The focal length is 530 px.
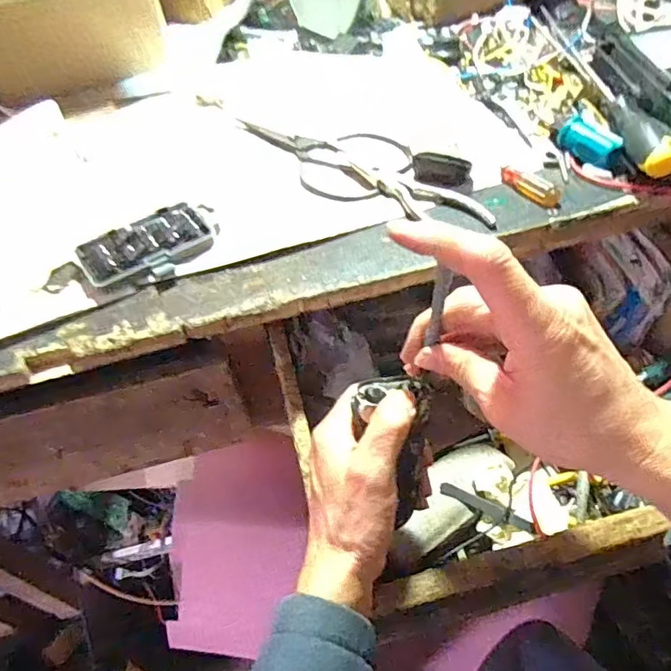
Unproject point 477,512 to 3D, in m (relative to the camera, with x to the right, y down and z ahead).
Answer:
(0.118, 0.148, 0.434)

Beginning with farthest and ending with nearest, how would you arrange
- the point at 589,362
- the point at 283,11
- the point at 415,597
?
the point at 283,11 > the point at 415,597 > the point at 589,362

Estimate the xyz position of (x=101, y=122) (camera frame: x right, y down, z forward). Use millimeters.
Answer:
(-261, -236, 599)

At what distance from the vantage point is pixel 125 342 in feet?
1.260

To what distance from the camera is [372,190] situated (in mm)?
470

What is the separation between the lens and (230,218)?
17.94 inches

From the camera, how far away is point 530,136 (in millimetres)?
492

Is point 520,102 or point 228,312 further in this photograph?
point 520,102

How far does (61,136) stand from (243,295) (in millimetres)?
341

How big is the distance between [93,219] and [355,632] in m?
0.409

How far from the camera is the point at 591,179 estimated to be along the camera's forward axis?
456 millimetres

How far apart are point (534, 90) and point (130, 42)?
44.7cm

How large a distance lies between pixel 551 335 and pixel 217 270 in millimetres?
268

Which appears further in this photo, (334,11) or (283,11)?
(283,11)

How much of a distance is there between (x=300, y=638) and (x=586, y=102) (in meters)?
0.533

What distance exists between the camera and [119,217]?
48.3 cm

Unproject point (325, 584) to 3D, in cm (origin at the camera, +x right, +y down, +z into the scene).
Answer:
(-0.6, 14.5, 29.8)

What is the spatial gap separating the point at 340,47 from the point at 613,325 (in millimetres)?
426

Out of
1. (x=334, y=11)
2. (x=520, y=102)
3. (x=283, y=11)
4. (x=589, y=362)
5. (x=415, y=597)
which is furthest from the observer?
(x=283, y=11)

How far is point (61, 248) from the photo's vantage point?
45.7 centimetres

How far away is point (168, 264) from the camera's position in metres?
0.418

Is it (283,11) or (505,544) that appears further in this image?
(283,11)

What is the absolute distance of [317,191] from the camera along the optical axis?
478 millimetres
